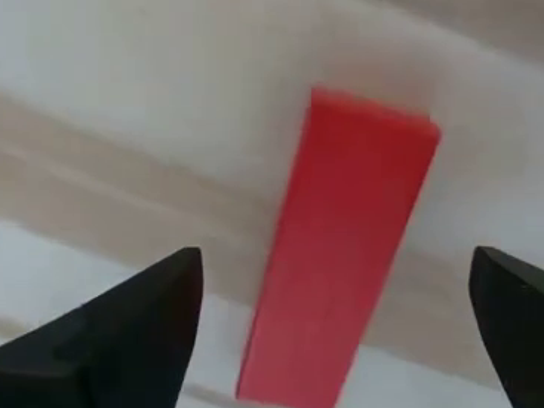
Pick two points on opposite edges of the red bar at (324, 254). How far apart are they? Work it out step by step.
Real size ≈ 3.1 cm
Opposite edges: (273, 241), (389, 272)
Size in pixels = √((389 - 273)² + (272 - 241)²) = 120 px
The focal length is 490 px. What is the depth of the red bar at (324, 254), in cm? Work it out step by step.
Distance = focal length · real size / size in pixels = 490 · 3.1 / 120 = 12.7 cm
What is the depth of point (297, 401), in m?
0.145
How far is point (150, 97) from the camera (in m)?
0.124
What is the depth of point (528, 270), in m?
0.092
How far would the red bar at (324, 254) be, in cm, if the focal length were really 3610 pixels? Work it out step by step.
Distance = focal length · real size / size in pixels = 3610 · 3.1 / 120 = 93.3 cm
